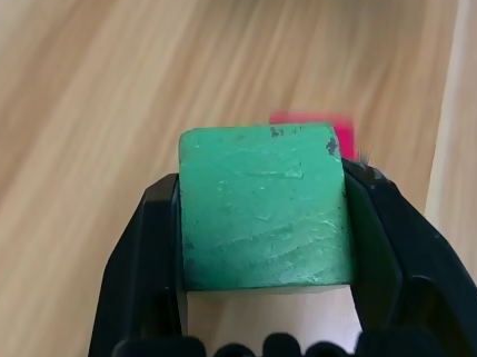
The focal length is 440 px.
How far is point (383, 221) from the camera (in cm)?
9.0
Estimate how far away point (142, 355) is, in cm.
6.2
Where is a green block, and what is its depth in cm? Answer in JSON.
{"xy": [261, 187], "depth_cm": 10.6}
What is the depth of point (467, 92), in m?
0.246
